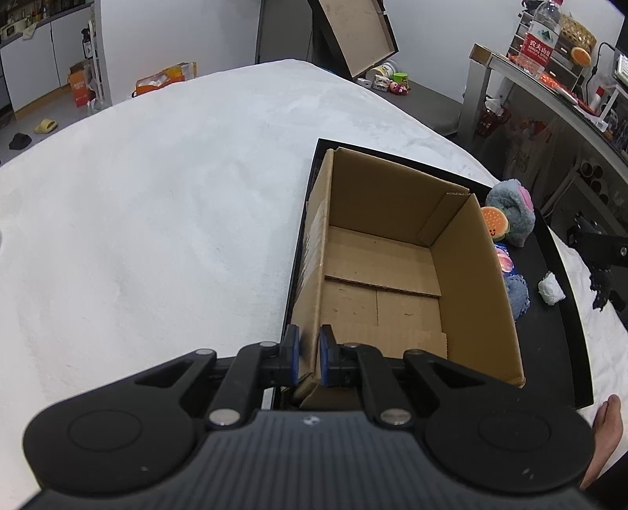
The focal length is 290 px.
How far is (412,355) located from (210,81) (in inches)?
27.96

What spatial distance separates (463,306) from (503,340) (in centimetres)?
6.2

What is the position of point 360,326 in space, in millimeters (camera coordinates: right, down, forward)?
(42, 54, 236)

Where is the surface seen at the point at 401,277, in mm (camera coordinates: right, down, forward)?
(91, 16, 280)

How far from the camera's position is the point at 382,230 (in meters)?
0.303

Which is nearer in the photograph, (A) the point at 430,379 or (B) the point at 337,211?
(A) the point at 430,379

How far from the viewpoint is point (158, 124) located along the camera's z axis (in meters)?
0.430

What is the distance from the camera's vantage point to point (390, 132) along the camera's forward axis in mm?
504

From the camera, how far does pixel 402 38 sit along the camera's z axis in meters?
0.835

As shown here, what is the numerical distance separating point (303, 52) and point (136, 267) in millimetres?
1502

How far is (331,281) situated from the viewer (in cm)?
26.6

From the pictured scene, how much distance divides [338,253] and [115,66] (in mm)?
1511

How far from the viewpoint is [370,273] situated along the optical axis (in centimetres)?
27.6

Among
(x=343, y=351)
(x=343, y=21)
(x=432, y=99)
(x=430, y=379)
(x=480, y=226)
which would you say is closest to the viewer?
(x=430, y=379)

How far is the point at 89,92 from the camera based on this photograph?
4.152 feet

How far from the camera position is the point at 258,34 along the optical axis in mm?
1367
